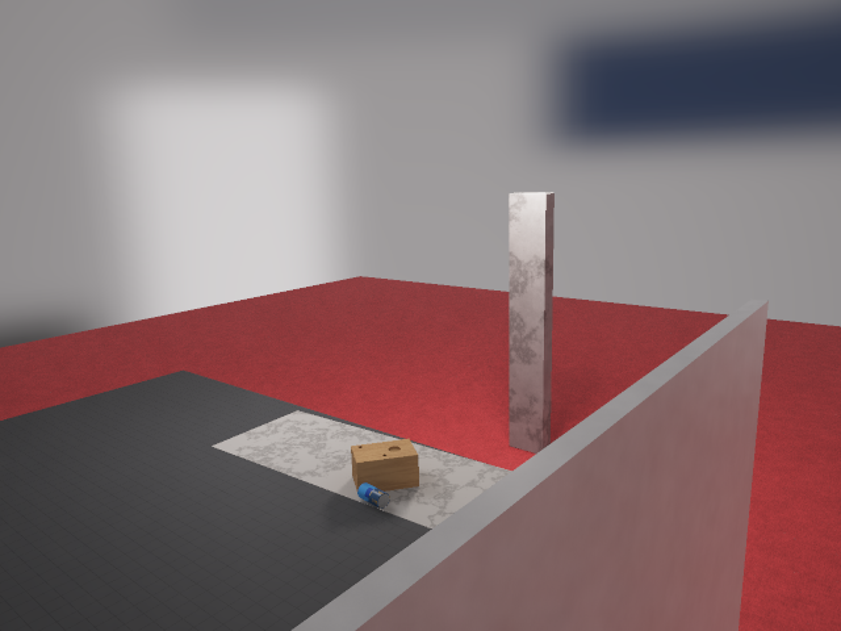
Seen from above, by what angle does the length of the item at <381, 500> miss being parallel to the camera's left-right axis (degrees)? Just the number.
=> 46
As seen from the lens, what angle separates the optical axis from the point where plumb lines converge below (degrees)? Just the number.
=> 78
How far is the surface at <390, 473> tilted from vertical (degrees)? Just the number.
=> 0
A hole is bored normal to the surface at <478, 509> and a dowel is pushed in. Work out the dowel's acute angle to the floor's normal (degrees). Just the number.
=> 0
